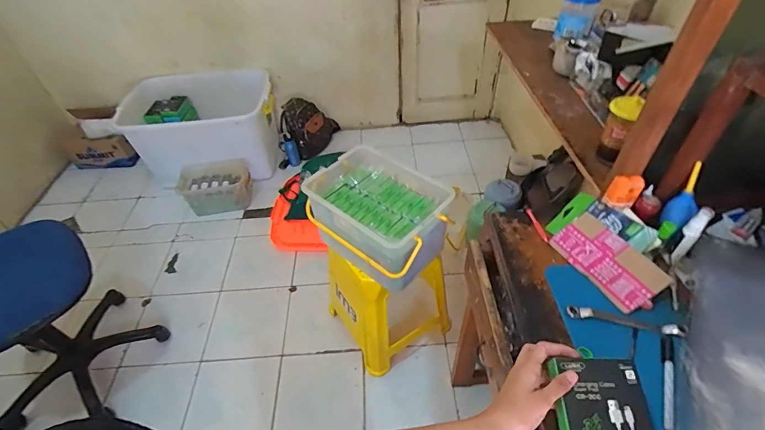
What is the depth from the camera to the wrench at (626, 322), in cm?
58.5
